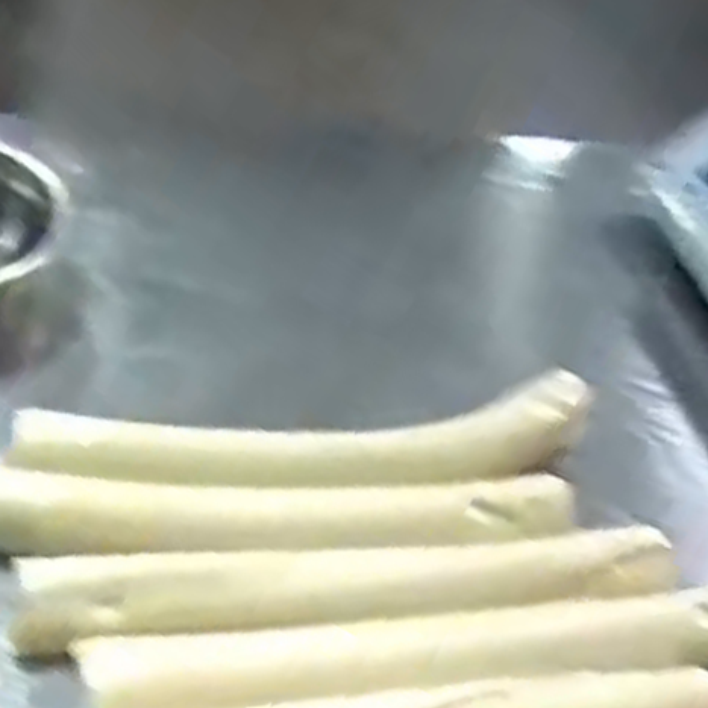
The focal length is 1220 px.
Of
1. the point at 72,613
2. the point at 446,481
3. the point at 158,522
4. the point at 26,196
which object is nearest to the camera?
the point at 72,613

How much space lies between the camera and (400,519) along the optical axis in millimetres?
692

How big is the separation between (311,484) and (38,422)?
163mm

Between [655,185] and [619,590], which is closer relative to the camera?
[619,590]

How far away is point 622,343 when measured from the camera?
910 millimetres

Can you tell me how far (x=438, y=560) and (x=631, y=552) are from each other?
0.364 feet

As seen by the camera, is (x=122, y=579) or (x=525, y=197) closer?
(x=122, y=579)

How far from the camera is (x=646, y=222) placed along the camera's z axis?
105.2cm

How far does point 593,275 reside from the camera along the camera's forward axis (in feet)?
3.44

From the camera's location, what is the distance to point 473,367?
3.789 feet

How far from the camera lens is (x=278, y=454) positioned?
713 mm

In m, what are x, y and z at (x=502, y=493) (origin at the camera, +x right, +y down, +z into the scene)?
(0.085, 0.081, 0.703)

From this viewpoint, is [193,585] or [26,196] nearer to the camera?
[193,585]

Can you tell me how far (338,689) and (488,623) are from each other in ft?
0.31

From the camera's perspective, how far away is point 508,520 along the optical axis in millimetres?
698

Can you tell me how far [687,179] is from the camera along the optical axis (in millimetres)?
1071

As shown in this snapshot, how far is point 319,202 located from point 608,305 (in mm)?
327

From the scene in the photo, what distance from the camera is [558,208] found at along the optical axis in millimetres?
1084

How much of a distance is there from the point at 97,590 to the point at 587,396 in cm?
33.5

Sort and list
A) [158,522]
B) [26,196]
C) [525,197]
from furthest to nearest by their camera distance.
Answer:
[525,197]
[26,196]
[158,522]

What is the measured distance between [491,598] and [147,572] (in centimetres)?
20.2

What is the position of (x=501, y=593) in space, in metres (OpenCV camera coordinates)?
(0.085, 0.139, 0.697)

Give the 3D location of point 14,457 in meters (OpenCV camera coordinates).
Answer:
(-0.196, 0.059, 0.690)
